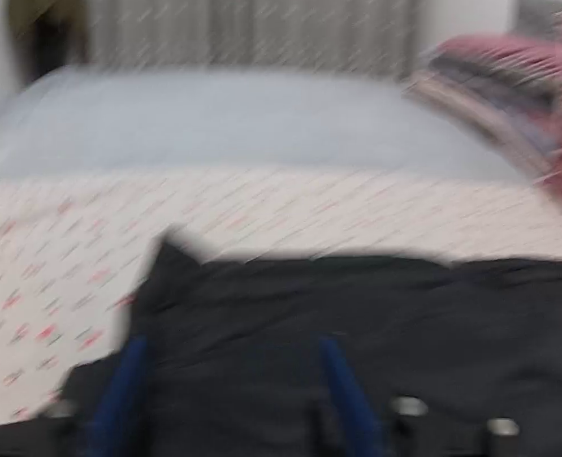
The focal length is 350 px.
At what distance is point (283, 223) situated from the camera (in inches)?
15.43

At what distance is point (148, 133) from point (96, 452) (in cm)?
63.2

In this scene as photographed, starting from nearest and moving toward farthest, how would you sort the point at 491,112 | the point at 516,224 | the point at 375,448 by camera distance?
the point at 375,448 < the point at 516,224 < the point at 491,112

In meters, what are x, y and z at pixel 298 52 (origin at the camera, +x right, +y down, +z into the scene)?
(0.136, -1.083, 1.959)

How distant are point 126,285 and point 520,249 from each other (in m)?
0.50

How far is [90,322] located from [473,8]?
2.10 m

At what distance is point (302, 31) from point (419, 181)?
176.1cm

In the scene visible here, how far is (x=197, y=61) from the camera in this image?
1908 millimetres

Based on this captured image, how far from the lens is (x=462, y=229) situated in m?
0.43

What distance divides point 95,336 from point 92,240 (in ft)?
0.43

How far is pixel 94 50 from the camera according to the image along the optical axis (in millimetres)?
1731

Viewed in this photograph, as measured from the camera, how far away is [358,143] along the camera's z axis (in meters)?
0.65

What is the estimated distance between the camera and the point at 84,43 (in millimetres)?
1658

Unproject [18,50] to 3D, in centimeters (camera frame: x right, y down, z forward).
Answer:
(-140.8, -106.6, 135.6)

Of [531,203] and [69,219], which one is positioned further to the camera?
[531,203]

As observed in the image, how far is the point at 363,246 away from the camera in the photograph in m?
0.37

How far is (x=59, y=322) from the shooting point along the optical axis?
239 mm

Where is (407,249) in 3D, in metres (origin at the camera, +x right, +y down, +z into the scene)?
(0.144, 0.021, 0.379)

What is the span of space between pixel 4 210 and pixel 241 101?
0.60 metres

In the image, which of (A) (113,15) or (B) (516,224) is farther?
(A) (113,15)

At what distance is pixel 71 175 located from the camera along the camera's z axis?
45.3 centimetres

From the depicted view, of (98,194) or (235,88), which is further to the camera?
(235,88)

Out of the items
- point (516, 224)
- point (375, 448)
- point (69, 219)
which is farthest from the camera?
point (516, 224)
